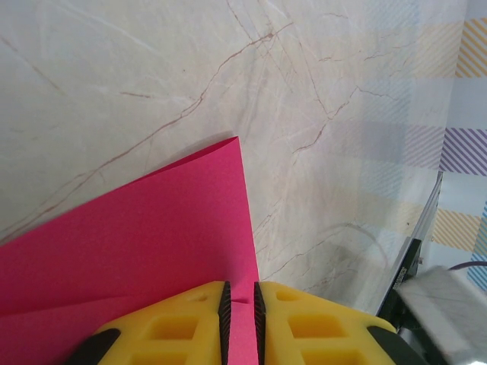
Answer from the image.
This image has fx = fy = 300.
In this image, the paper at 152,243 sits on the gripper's left.
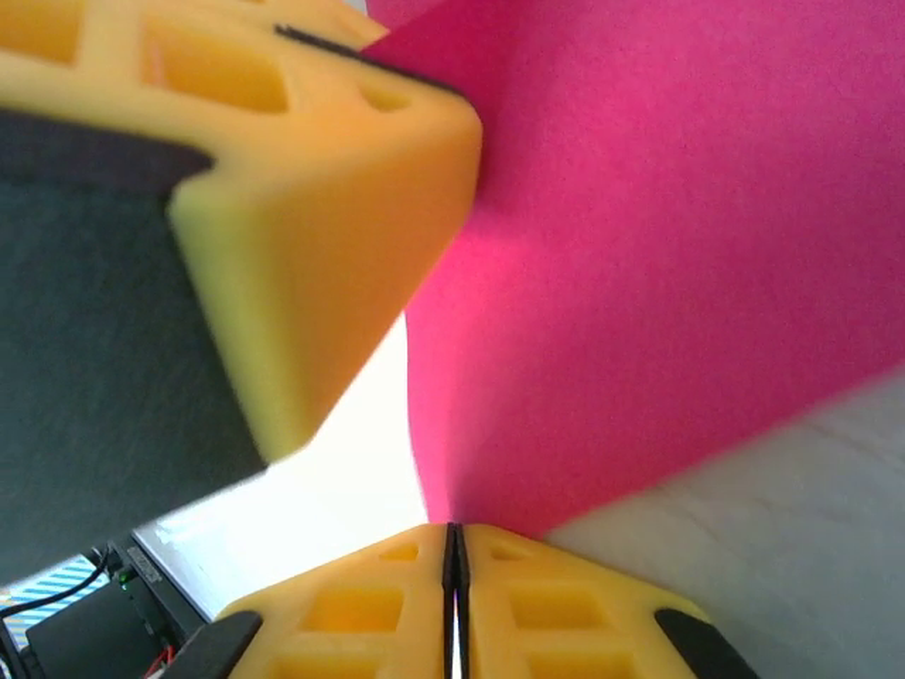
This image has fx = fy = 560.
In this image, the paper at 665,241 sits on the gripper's right.
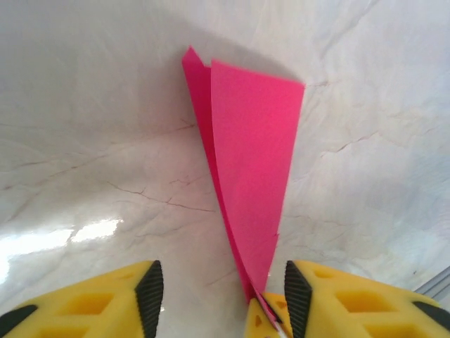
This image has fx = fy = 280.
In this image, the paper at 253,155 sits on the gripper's right.
